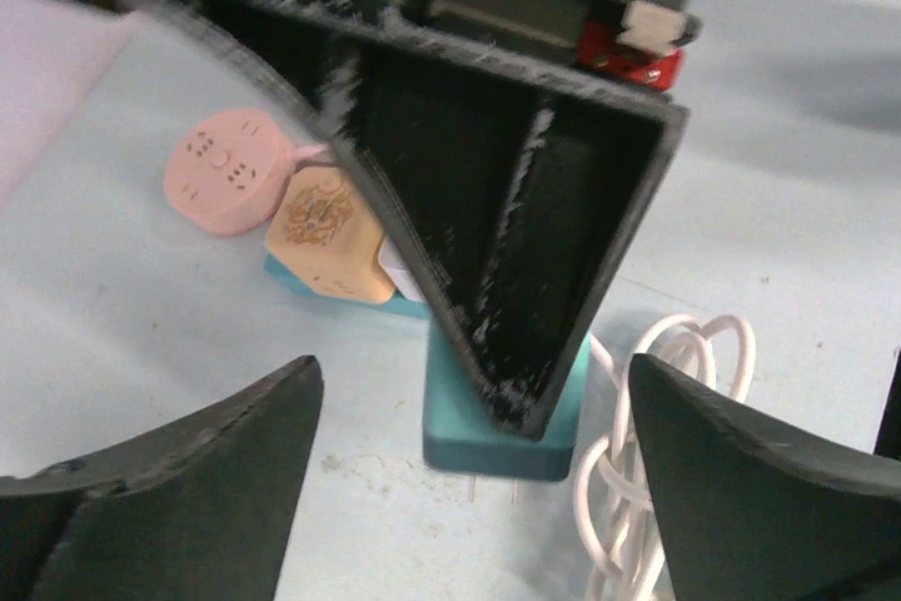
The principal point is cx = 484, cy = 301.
**how far away is the teal plug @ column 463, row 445 from the gripper's fingertips in x, y and z? use cm and camera axes x right, y down, z forward, measuring from the fingertips.**
(-0.3, 1.8, -1.4)

**camera frame (x right, y down, z forward): where is the beige cube adapter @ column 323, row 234 relative to the fingertip point, in cm?**
(-8.1, -5.2, 12.9)

